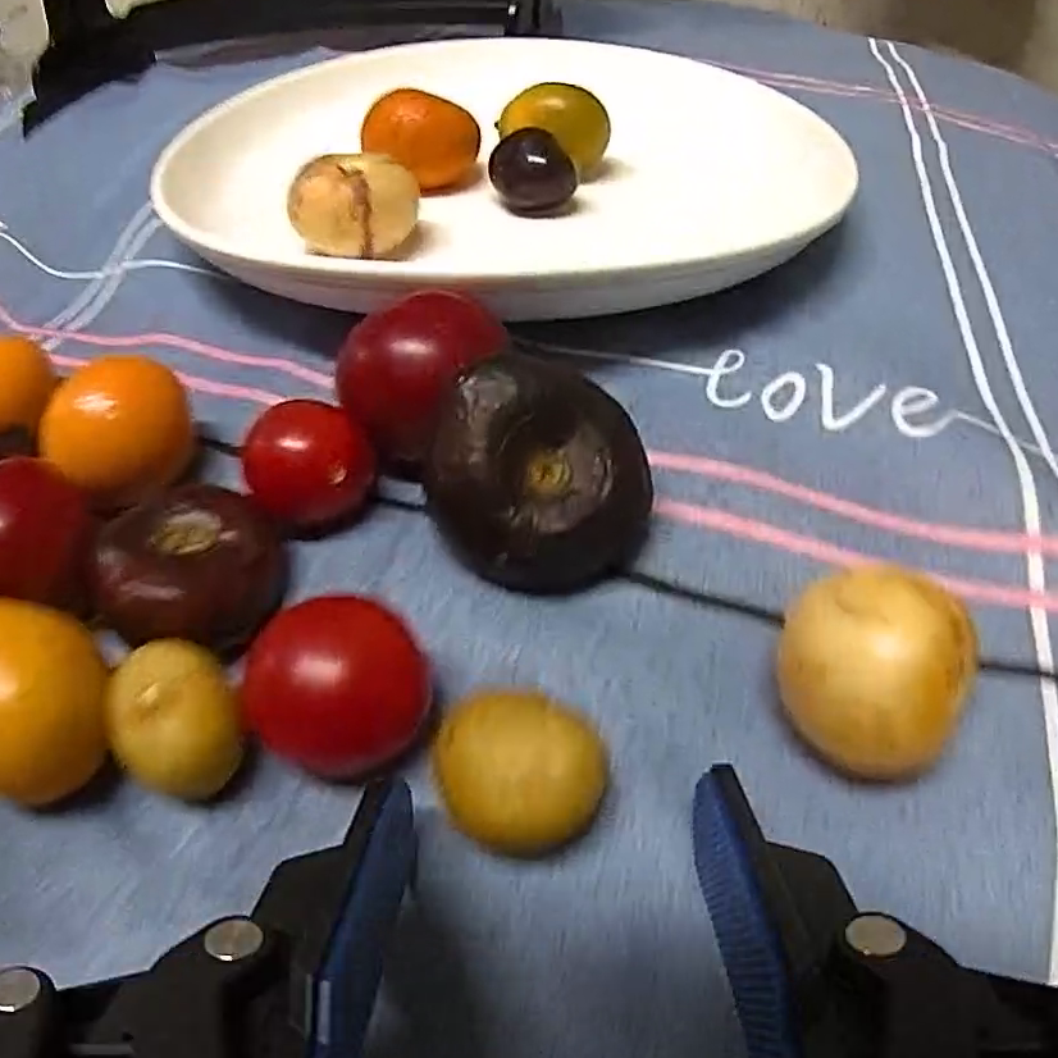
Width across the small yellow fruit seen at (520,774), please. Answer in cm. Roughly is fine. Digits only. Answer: 3
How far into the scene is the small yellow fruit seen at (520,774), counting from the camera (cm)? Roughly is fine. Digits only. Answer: 12
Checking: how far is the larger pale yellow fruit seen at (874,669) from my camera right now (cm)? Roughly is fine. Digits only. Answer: 12
